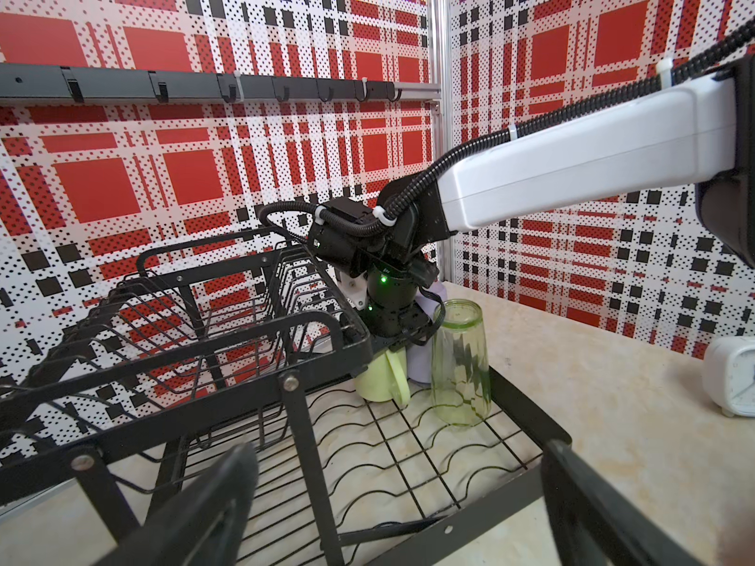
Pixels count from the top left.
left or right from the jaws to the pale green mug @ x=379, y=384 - Left.
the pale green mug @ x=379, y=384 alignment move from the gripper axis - Left by 22 millimetres / down by 228 millimetres.
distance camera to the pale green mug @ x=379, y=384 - 435 millimetres.
